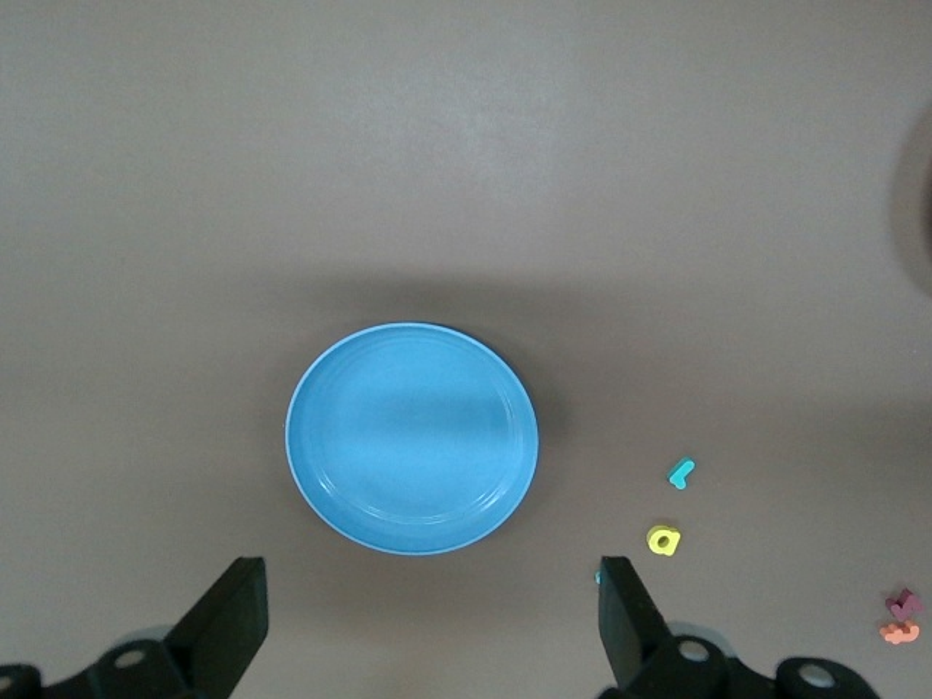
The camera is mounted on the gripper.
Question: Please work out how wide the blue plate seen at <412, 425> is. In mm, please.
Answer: Roughly 198 mm.

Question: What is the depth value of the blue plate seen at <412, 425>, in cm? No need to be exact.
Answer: 46 cm or so.

